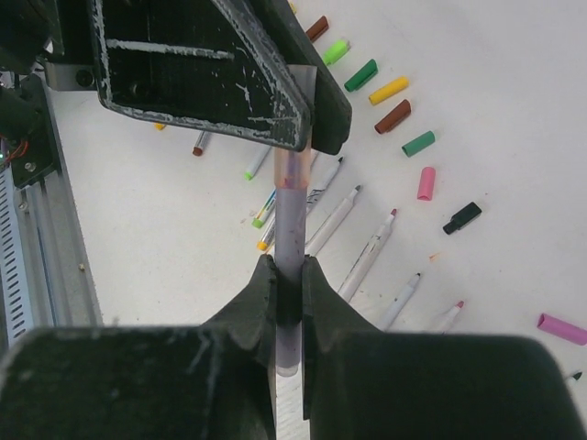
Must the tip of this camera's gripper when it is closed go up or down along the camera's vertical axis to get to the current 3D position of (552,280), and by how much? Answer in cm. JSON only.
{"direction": "down", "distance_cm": 2.9}

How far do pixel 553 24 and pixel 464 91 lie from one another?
109 mm

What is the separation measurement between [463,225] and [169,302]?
29.7 cm

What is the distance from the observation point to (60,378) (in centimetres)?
3.2

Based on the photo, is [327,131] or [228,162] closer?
[327,131]

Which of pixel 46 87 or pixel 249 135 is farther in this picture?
pixel 46 87

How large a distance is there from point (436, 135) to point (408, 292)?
15.8 cm

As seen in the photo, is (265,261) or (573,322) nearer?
(265,261)

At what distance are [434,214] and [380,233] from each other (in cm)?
5.3

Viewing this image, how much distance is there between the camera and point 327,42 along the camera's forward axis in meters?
0.422

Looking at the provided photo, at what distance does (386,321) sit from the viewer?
1.000ft

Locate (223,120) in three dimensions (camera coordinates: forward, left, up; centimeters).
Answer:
(11.8, 2.4, 3.4)

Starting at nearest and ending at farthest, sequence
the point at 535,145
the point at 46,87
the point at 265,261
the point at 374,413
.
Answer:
the point at 374,413 < the point at 265,261 < the point at 535,145 < the point at 46,87

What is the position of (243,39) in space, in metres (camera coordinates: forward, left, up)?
(0.103, 0.015, 0.053)

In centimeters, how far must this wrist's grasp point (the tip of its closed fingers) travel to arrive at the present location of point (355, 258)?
19.3

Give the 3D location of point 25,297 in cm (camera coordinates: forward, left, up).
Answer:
(42.9, 32.8, -9.1)

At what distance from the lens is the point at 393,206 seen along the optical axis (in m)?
0.339

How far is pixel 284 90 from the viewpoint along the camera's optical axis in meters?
0.101

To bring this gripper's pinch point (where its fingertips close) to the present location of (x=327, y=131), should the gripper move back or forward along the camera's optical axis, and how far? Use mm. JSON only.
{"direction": "back", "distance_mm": 32}

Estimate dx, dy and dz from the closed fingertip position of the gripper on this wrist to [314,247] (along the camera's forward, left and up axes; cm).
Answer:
(19.4, -2.0, -0.7)

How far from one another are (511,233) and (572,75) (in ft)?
0.549

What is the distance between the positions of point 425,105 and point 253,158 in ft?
0.615

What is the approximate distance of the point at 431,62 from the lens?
376 millimetres

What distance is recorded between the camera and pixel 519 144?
0.325 meters

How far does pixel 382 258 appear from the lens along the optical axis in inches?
12.87

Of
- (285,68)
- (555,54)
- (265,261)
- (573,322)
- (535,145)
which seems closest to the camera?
(285,68)

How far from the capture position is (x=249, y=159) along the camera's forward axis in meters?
0.400
